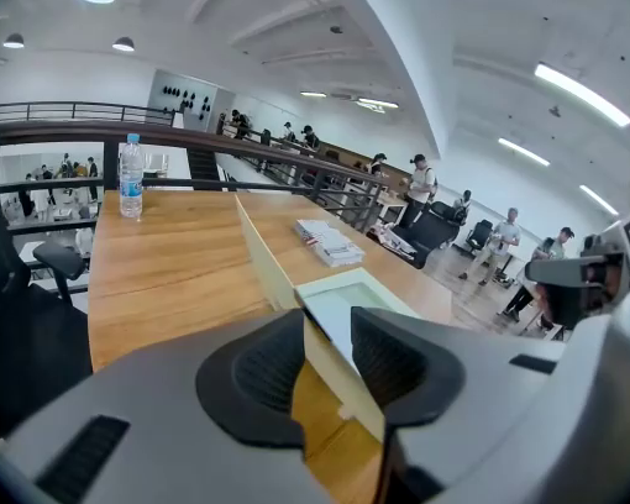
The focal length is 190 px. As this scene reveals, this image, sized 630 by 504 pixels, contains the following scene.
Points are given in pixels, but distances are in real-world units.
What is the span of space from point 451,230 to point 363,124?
5501 millimetres

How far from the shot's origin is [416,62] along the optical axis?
45.35 inches

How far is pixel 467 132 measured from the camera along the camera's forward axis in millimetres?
3512

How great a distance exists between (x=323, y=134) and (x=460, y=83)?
5072mm

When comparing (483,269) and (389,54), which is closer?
(389,54)

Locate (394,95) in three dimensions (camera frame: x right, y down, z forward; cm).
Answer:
(215.6, -419.6, 368.3)

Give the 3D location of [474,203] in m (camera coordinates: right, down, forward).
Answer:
(4.470, -1.212, 4.027)

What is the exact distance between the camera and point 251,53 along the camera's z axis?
141.31 inches

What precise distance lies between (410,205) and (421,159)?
3.041ft

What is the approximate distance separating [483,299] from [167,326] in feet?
12.581

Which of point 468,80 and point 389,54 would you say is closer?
point 389,54

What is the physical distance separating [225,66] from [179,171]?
384.7cm

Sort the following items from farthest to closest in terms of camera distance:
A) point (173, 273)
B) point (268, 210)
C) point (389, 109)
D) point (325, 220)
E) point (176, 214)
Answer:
1. point (389, 109)
2. point (325, 220)
3. point (268, 210)
4. point (176, 214)
5. point (173, 273)

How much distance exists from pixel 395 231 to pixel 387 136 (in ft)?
15.804

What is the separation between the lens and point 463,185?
4.065 meters

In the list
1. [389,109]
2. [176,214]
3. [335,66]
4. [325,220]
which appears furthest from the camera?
[389,109]

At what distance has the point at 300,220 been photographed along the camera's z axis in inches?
28.81

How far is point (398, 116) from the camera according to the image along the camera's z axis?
4.505 metres

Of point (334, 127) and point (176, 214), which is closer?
point (176, 214)

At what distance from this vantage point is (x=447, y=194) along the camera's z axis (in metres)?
4.419

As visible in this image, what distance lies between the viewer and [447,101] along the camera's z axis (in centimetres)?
231.9

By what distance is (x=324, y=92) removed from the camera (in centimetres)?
489.1

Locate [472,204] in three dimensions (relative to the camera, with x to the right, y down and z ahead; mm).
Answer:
(4425, -1189, 4087)
